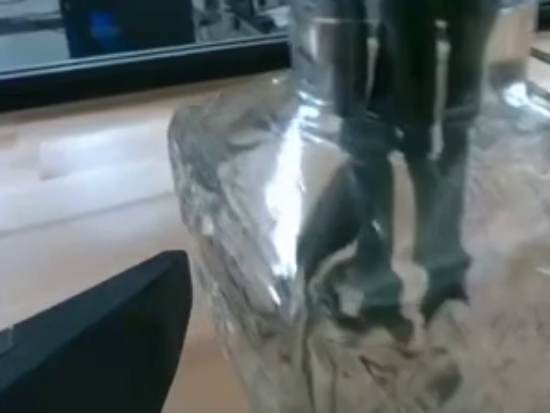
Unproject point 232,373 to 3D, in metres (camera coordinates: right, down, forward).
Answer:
(-0.011, 0.048, 0.181)

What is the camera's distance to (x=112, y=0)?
247.0cm

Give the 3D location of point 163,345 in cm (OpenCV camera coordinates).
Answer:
(-1.7, 2.2, 9.9)

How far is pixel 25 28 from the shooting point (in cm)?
280.1

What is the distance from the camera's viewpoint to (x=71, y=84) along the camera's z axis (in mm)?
373

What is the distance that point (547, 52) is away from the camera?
41.5cm

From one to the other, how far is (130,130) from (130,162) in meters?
0.04

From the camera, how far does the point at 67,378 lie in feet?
0.25

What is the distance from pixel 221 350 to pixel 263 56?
0.848 feet

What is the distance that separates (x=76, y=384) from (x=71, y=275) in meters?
0.16

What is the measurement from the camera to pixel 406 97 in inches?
3.22

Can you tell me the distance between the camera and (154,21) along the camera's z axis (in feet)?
8.38

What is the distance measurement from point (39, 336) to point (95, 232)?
0.18 meters

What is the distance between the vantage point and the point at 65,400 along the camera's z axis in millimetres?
75
